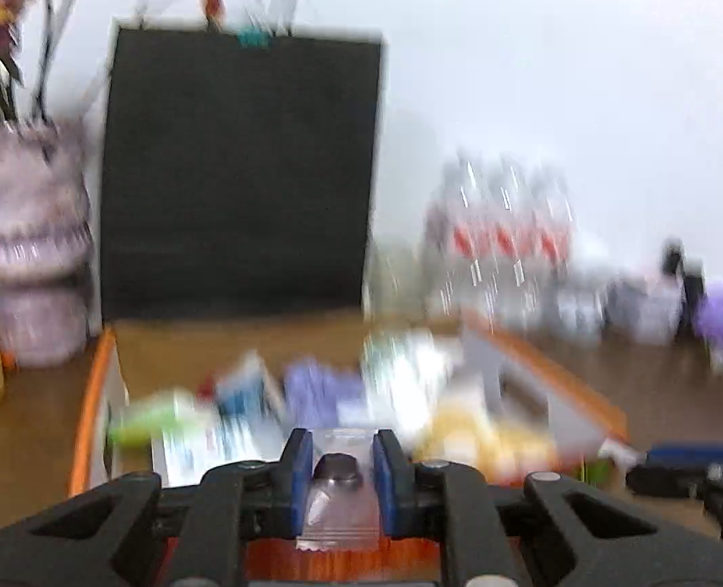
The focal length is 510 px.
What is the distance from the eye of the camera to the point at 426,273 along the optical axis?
61.0cm

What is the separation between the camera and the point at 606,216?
70.0 cm

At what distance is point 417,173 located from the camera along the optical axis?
60.5 centimetres

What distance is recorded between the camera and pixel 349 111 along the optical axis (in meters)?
0.443

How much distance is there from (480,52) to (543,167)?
0.168 metres

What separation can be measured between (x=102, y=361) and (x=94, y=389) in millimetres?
39

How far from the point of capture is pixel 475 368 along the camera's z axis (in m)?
0.466

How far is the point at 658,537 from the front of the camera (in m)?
0.063

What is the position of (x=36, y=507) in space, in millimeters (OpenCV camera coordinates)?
(-212, 138, 260)

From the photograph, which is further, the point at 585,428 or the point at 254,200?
the point at 254,200

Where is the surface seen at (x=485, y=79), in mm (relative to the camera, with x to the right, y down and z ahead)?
(157, -269, 587)

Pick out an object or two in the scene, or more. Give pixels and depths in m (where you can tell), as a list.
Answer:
- clear candy wrapper (341, 495)
- black paper bag (239, 175): 0.440 m
- red cardboard box (92, 407): 0.262 m

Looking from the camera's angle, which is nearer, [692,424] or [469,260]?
[692,424]

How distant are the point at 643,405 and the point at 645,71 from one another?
50.6cm

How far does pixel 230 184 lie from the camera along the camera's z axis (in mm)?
440

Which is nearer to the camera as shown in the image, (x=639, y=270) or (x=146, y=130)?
(x=146, y=130)

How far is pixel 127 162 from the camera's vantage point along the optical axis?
1.328 ft

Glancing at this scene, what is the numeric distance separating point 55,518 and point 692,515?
41.3cm
